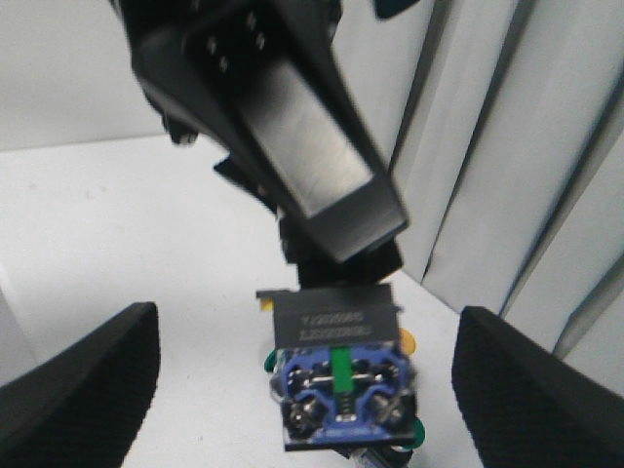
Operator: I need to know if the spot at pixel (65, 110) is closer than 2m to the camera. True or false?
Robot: True.
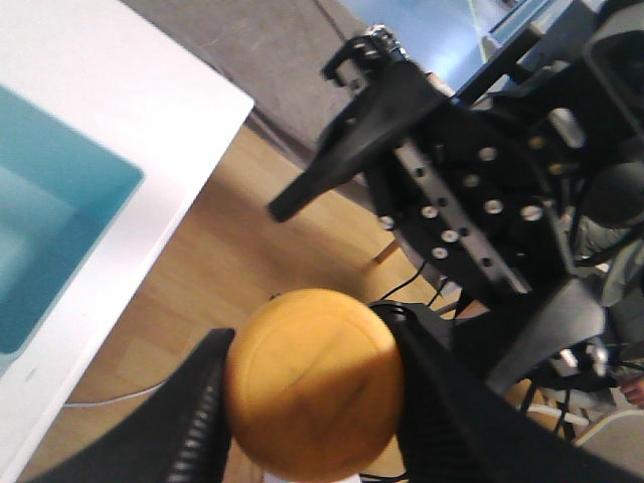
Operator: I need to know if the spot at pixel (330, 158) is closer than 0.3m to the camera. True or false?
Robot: True.
